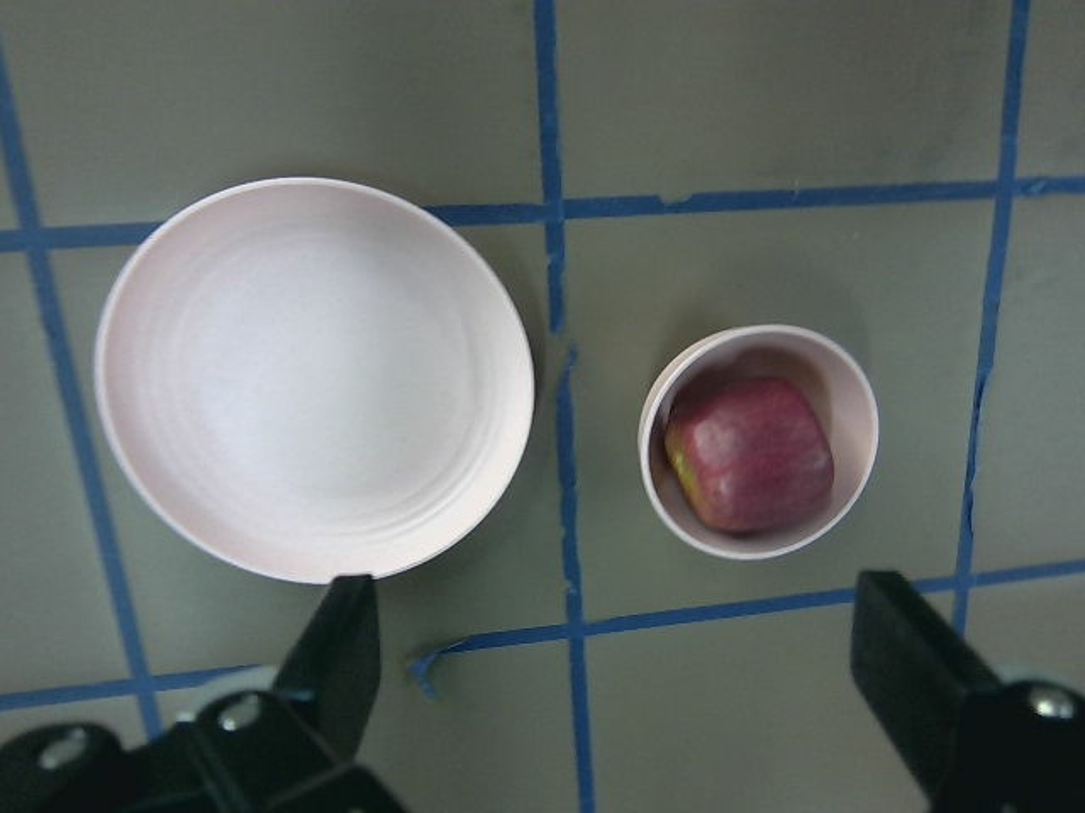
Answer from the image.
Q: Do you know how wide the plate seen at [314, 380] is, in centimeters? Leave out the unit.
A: 19.6
